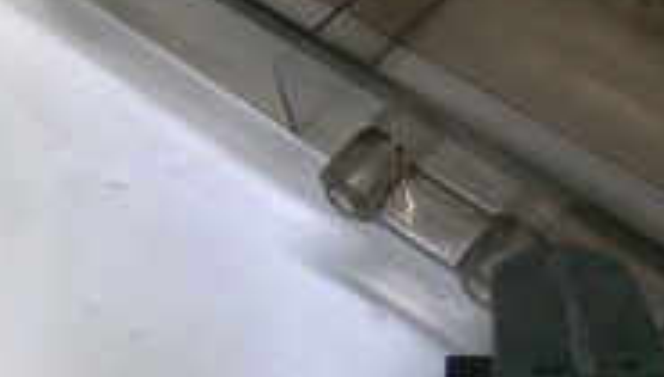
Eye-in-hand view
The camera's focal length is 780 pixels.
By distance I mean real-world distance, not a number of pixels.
- dist pixel x=349, y=375 to pixel x=1, y=375? Answer in a sentence.
- The distance is about 5.3 centimeters.
- dist pixel x=145, y=314 to pixel x=199, y=332? Answer in a sentence.
- The distance is about 1.0 centimeters.
- dist pixel x=457, y=87 to pixel x=572, y=66? Answer in a sentence.
- The distance is about 2.2 centimeters.
- Estimate depth: pixel x=274, y=342. Answer in a sentence.
- Its depth is about 12.3 centimeters.
- Which of pixel x=349, y=375 and pixel x=572, y=66 is at the front, depth-wise? Answer in a sentence.
- Pixel x=349, y=375 sits closer.
